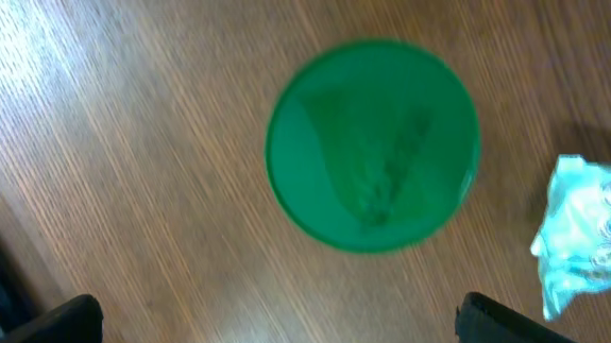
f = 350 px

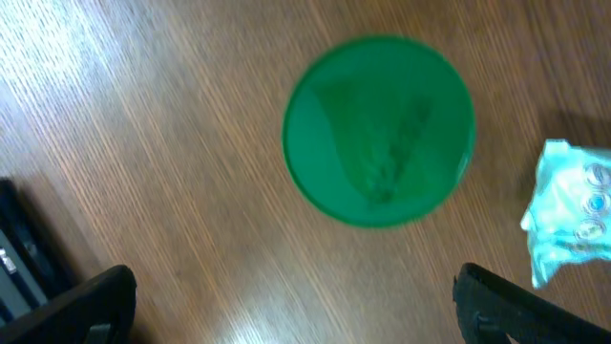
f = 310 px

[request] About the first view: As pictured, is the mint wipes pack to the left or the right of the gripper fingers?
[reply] right
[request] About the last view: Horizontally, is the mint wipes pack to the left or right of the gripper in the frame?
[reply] right
